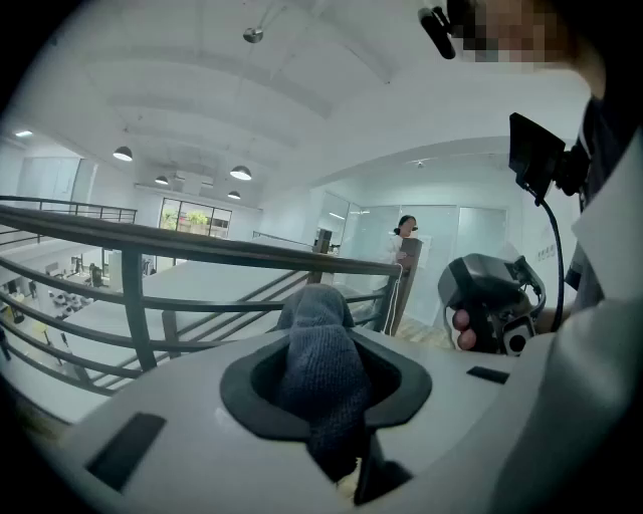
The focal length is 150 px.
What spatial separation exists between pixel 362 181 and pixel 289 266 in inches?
170.76

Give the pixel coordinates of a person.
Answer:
(406, 224)

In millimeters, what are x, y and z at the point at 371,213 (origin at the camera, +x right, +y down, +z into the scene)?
(1377, -1198, 4058)

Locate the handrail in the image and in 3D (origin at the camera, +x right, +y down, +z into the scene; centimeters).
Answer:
(200, 243), at (-36.1, -3.7, 37.9)

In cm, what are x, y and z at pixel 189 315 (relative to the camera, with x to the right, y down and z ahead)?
(-171.8, 77.8, 151.8)

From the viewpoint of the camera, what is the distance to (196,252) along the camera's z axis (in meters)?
0.38

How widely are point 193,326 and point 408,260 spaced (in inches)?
103.81

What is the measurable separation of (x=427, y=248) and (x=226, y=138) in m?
5.75

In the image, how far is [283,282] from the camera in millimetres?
2198

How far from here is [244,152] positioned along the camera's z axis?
148.79 inches

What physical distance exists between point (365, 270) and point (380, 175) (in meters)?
3.87

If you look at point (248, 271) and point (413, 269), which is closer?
point (413, 269)

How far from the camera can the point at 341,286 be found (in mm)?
4244

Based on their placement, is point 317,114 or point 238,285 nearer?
point 238,285

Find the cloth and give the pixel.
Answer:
[319,367]

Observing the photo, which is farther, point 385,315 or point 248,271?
point 248,271

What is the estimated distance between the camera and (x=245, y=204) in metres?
6.19

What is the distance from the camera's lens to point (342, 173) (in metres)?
2.14

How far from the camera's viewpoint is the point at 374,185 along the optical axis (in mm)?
3965

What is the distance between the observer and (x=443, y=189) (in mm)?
2548
